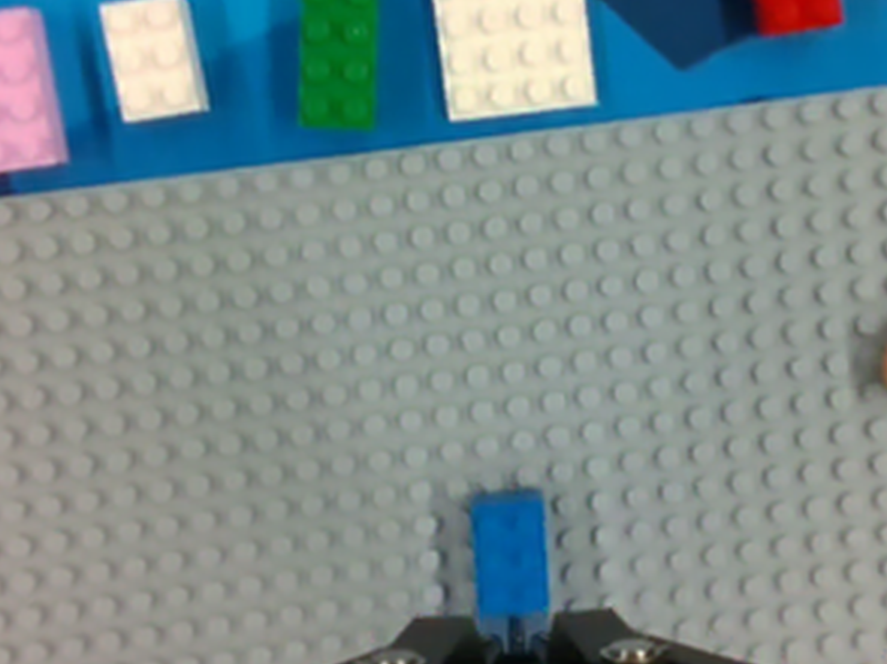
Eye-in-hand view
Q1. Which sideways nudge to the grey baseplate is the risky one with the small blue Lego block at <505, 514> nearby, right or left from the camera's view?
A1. right

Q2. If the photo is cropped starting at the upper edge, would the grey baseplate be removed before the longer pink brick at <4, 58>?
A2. no

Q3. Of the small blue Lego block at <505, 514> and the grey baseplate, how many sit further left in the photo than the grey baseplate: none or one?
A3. none

